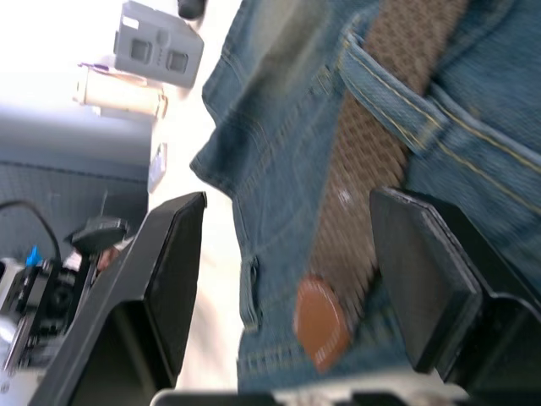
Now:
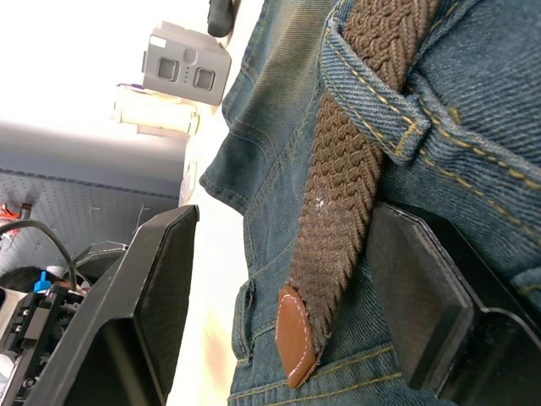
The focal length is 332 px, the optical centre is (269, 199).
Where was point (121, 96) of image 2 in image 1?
[83, 77]
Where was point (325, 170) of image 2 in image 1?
moved
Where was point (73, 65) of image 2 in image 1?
[26, 41]
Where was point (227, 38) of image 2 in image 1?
[198, 21]
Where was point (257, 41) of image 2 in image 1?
[238, 28]
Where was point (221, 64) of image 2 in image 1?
[193, 47]
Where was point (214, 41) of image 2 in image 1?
[183, 23]
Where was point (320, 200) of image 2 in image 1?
moved
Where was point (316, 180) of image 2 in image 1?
moved
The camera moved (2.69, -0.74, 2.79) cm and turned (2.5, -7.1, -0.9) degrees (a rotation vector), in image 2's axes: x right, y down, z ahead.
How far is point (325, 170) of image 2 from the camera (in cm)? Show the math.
Match in image 1: it moved, so can't triangulate
Estimated depth ≈ 10.9 cm
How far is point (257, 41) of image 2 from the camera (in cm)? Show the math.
Match in image 1: (238, 28)
Lens distortion: small
Without the rotation = (238, 28) rotated by (-2.5, 7.1, 0.9) degrees = (282, 46)
Parallax in x = 282 − 257 = 25 px
Pixels from centre = 282 − 269 = 13 px
Depth = (focal length × move right − pixels from centre × move ahead) ÷ parallax = (332 × 2.69 − 13 × 2.79) ÷ 25 = (893.08 − 36.27) ÷ 25 = 856.81 ÷ 25 = 34.3 cm
